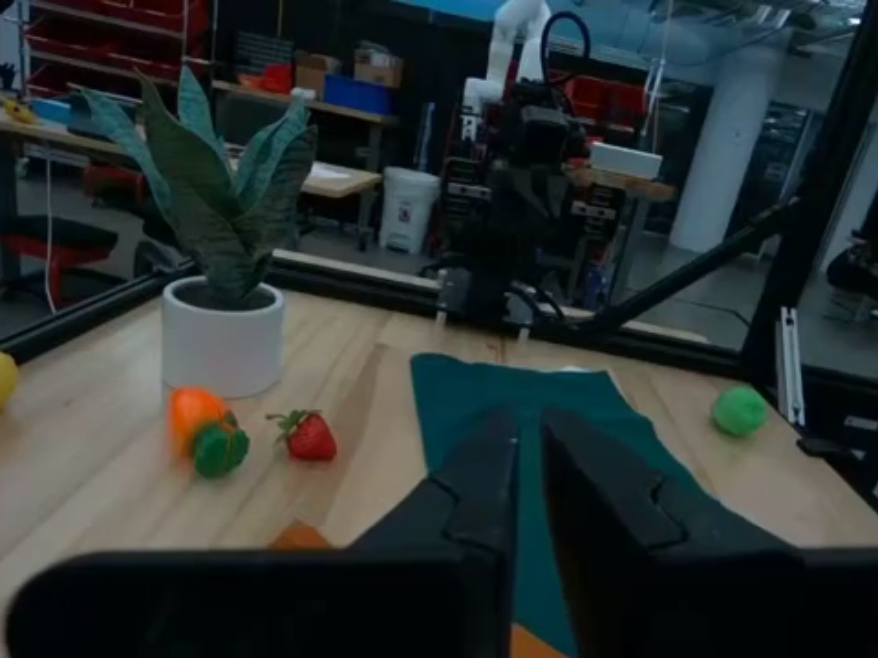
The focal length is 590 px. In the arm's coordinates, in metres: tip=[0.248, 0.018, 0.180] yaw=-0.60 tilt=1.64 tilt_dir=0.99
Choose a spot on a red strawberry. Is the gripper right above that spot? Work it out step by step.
Red strawberry: at (308, 435)
Where the gripper would land: below the picture
Offset right in the picture ≈ -0.098 m
Offset up in the picture ≈ 0.281 m
Picture right, in the arm's axes = (cos(yaw), sin(yaw)) = (cos(-0.60), sin(-0.60)) = (0.825, -0.565)
Picture up, in the arm's axes = (-sin(yaw), cos(yaw)) = (0.565, 0.825)
Move = offset right × picture right + offset up × picture up = -0.098 × (0.825, -0.565) + 0.281 × (0.565, 0.825) = (0.078, 0.287) m
New position = tip + move = (0.248, 0.018) + (0.078, 0.287) = (0.326, 0.305) m
Distance to move = √(0.078² + 0.287²) = 0.297 m
Lined up (within 0.02 m)? 0.297 ≥ 0.02, so no
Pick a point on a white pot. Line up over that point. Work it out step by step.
White pot: at (222, 344)
Where the gripper would land: below the picture
Offset right in the picture ≈ -0.188 m
Offset up in the picture ≈ 0.342 m
Picture right, in the arm's axes = (cos(yaw), sin(yaw)) = (cos(-0.60), sin(-0.60)) = (0.825, -0.565)
Picture up, in the arm's axes = (-sin(yaw), cos(yaw)) = (0.565, 0.825)
Move = offset right × picture right + offset up × picture up = -0.188 × (0.825, -0.565) + 0.342 × (0.565, 0.825) = (0.038, 0.388) m
New position = tip + move = (0.248, 0.018) + (0.038, 0.388) = (0.286, 0.406) m
Distance to move = √(0.038² + 0.388²) = 0.390 m
Lined up before the move (within 0.02 m)? 0.390 ≥ 0.02, so no
